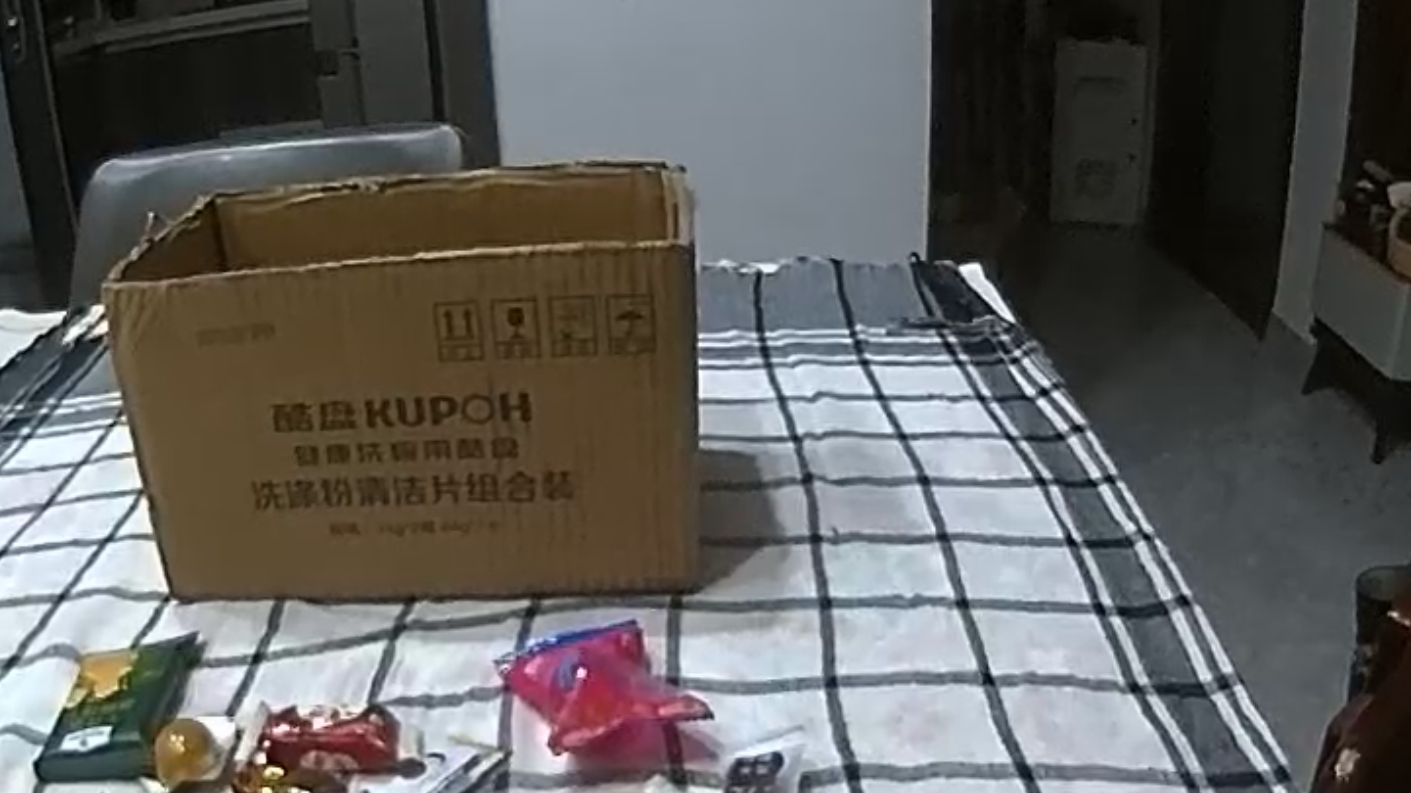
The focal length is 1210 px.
To reach the open cardboard box @ (x=411, y=433) from the image centre, should the gripper move away from or towards the image's right edge?
Away from
Is it false that the open cardboard box @ (x=411, y=433) is smaller than the pink packet @ (x=591, y=692) in real life?
Yes
Which one is the better candidate to cover up the other by being placed over it, the pink packet @ (x=591, y=692) or the open cardboard box @ (x=411, y=433)?
The open cardboard box
